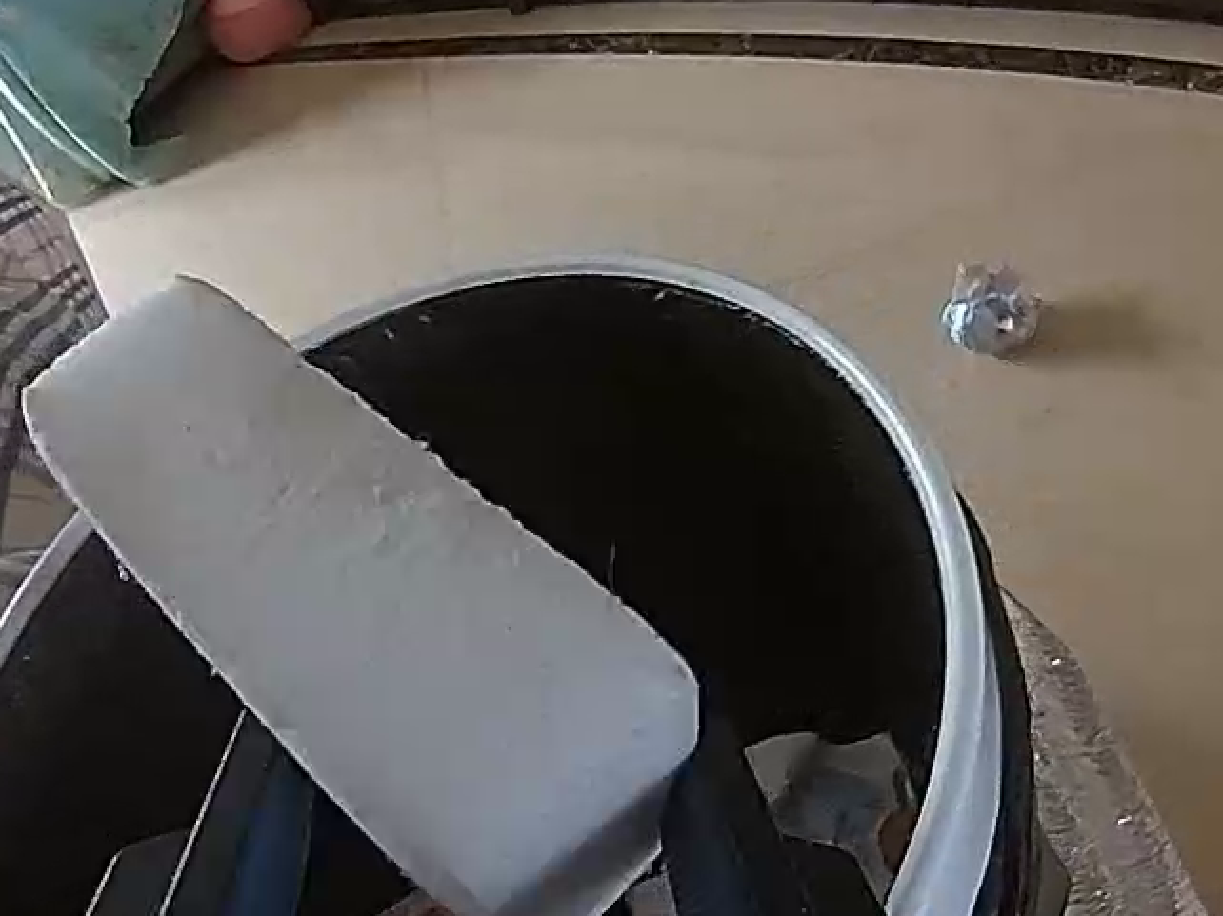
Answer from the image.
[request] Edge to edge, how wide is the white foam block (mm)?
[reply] Just about 29 mm.
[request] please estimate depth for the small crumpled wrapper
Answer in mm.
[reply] Its depth is about 809 mm.
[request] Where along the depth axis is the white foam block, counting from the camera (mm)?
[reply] Looks like 103 mm.
